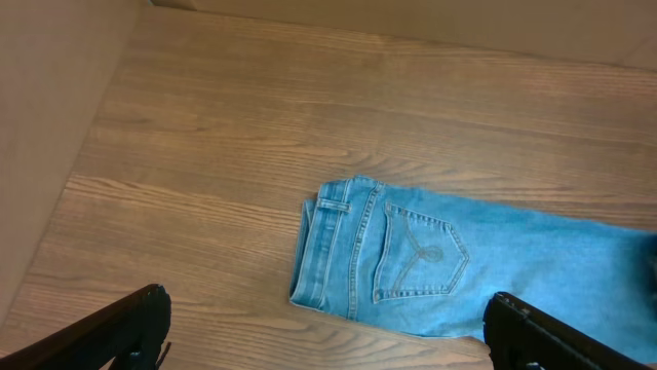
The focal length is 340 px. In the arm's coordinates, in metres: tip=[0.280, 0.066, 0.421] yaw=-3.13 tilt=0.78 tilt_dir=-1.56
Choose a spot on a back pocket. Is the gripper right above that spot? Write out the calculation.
Back pocket: at (425, 258)
Going straight down, the gripper lands at: (329, 297)
Error right in the image ~ 0.145 m
Error up in the image ~ 0.057 m
Image right, in the arm's axes = (cos(yaw), sin(yaw)) = (cos(-3.13), sin(-3.13)) = (-1.000, -0.012)
Image up, in the arm's axes = (-sin(yaw), cos(yaw)) = (0.012, -1.000)
Move = error right * image right + error up * image up = 0.145 * (-1.000, -0.012) + 0.057 * (0.012, -1.000) = (-0.144, -0.059) m
Goal = tip + move = (0.280, 0.066) + (-0.144, -0.059) = (0.136, 0.007) m
Length of the move = sqrt((-0.144)**2 + (-0.059)**2) = 0.156 m
Lined up (within 0.02 m)? 0.156 >= 0.02, so no
